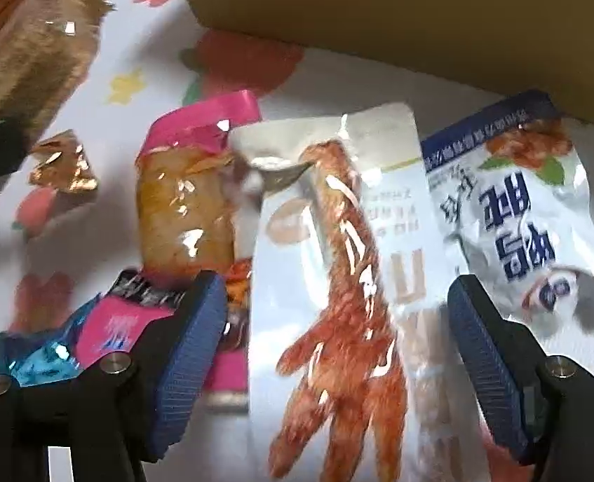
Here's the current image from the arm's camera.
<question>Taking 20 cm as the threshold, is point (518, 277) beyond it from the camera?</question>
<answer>No</answer>
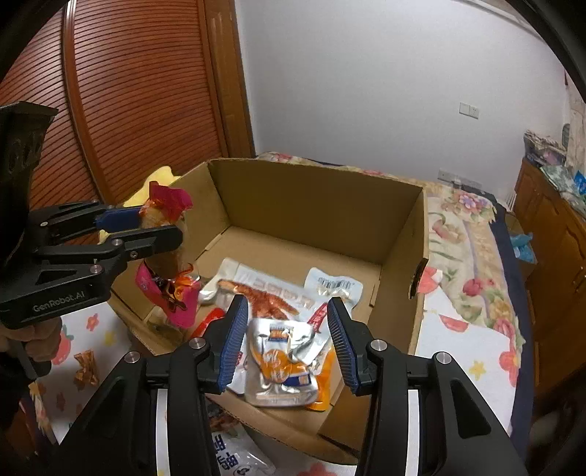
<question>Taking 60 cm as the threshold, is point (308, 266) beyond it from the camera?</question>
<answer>No</answer>
